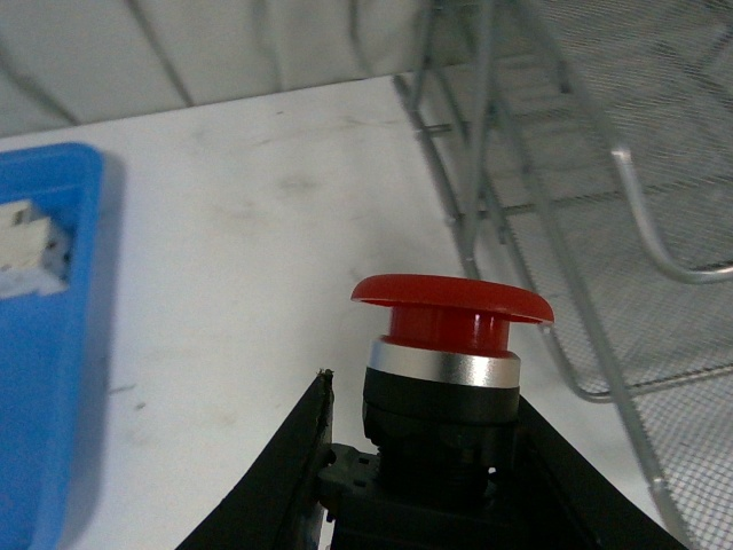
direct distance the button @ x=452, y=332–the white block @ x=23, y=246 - 35 centimeters
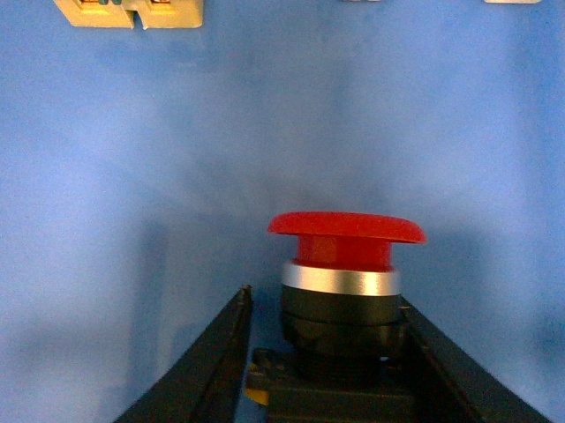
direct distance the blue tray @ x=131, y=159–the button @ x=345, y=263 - 8 centimeters
